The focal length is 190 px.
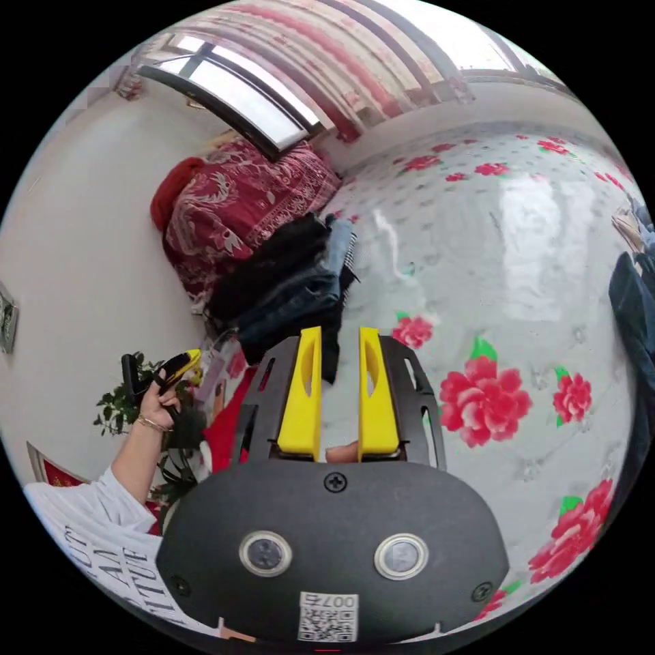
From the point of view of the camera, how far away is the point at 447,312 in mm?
329

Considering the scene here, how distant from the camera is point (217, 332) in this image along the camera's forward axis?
0.966m

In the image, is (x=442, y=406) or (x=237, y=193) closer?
(x=442, y=406)

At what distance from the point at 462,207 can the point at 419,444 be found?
2.154 ft

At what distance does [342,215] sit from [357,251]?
37.5 centimetres

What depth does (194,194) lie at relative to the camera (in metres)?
0.599

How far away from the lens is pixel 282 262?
38.3cm

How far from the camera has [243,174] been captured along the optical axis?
0.721m

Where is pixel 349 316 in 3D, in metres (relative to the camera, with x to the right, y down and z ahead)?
(0.056, -0.043, 0.481)

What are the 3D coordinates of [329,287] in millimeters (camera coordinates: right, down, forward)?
(5, -94, 391)

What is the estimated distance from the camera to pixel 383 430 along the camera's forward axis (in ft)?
0.206

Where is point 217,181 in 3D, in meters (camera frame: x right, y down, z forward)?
(-0.521, -0.717, 0.653)

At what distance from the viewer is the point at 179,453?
0.856 m

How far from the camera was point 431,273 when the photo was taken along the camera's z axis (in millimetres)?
392

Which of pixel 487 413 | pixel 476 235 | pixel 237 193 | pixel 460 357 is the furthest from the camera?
pixel 237 193

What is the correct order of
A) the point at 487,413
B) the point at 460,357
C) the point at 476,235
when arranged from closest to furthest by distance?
the point at 487,413
the point at 460,357
the point at 476,235

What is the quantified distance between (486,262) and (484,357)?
217 mm

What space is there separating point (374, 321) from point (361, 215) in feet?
1.815

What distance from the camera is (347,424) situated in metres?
0.340

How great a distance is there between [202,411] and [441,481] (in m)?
0.954

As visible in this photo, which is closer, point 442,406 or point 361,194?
point 442,406

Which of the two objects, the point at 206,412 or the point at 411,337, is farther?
the point at 206,412

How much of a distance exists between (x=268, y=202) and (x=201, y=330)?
0.869 meters
